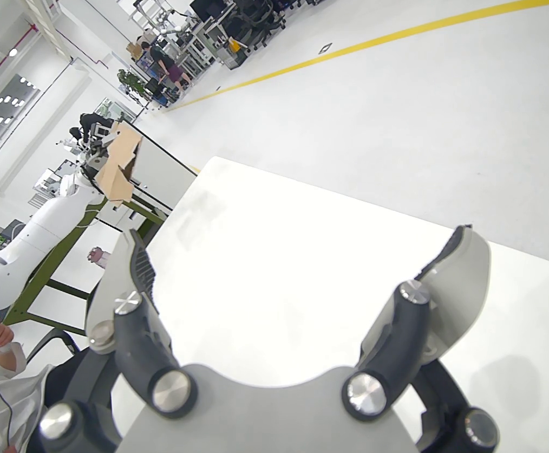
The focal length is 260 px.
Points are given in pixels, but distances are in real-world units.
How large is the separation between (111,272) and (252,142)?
2.178m

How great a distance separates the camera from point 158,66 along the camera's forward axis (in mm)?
4045

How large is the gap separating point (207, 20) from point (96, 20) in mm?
2479

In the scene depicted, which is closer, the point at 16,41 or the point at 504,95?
the point at 504,95

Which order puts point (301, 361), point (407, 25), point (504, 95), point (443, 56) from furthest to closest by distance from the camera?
point (407, 25)
point (443, 56)
point (504, 95)
point (301, 361)

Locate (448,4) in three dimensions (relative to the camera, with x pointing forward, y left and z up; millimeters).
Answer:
(1414, -1113, 1424)

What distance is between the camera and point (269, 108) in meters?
2.264

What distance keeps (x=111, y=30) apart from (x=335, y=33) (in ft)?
13.528

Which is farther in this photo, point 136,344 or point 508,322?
point 508,322

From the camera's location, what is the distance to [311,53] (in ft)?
7.537

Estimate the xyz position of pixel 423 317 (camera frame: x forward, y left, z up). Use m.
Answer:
(0.067, -0.040, -0.024)

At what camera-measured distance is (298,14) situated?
10.705 feet

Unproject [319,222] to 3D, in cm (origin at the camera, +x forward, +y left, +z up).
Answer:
(38.5, -6.6, 0.7)

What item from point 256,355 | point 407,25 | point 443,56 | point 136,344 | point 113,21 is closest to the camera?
point 136,344

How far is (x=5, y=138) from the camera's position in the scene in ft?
14.439

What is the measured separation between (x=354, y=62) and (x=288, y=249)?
6.397ft

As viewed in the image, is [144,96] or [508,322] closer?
[508,322]

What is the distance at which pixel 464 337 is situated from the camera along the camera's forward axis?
206 mm

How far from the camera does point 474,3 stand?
1264 millimetres

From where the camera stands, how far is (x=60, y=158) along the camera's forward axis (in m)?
4.660

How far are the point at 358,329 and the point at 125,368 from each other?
0.253m

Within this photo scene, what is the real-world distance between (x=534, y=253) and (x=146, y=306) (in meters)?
0.951

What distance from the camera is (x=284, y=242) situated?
41.6 centimetres
